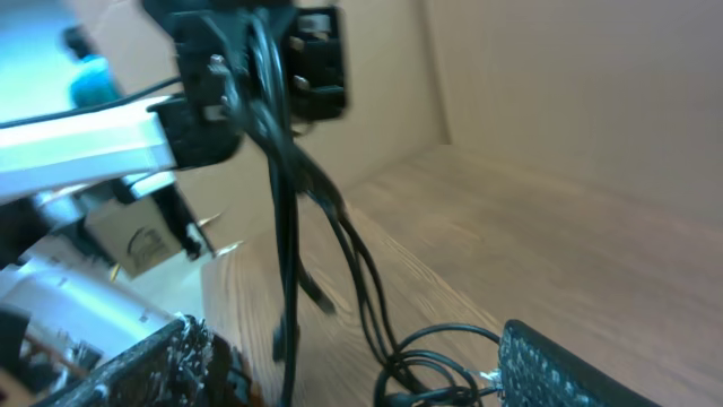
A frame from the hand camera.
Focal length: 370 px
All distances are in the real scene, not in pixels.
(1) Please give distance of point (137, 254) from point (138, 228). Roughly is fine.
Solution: Approx. 23 cm.
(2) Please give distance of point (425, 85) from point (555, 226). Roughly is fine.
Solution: Approx. 58 cm.
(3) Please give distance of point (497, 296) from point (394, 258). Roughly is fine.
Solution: Approx. 22 cm.
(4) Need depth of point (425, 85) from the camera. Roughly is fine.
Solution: Approx. 107 cm.
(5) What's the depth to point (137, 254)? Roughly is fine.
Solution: Approx. 300 cm.
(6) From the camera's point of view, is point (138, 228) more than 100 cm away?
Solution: Yes.
